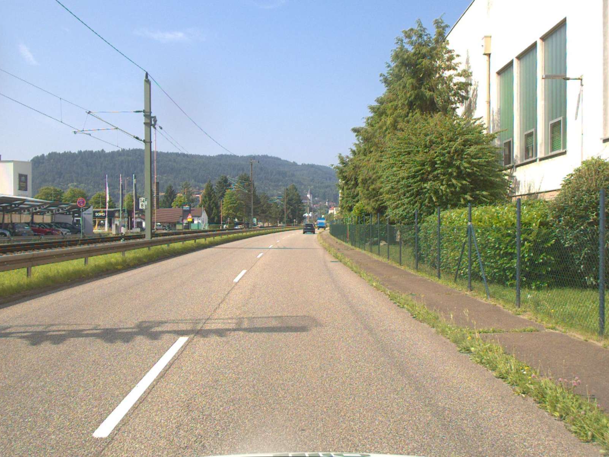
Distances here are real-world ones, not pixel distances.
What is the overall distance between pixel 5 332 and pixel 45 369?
2554mm

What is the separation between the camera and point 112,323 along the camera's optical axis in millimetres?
9283

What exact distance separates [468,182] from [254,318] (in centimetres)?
1169

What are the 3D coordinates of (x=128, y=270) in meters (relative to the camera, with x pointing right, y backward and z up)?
(-5.43, -18.83, -1.25)

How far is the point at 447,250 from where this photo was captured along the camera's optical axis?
16704 mm

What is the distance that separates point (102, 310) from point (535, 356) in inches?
275

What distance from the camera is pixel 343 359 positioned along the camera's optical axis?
7.04 meters

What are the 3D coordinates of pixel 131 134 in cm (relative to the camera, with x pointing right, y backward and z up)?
(-1020, -3592, 526)

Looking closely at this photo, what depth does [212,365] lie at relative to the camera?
6672mm

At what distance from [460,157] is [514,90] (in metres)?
5.73

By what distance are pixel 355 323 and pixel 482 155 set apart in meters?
12.0

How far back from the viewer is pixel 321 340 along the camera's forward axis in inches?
323

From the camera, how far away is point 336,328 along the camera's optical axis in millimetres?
9276

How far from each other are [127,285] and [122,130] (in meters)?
23.1

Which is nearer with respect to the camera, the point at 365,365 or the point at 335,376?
the point at 335,376

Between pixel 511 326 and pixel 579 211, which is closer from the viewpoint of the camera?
pixel 511 326

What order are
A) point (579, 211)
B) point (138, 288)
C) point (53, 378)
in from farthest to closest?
point (138, 288) → point (579, 211) → point (53, 378)

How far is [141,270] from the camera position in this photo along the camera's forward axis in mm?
19019

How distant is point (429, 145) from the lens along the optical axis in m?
20.3

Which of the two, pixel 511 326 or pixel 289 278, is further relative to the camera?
pixel 289 278

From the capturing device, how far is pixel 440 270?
17922mm

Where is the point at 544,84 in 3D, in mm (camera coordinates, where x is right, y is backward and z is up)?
(8203, -21186, 4690)

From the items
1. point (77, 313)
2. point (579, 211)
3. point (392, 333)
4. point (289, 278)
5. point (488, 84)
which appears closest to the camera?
point (392, 333)
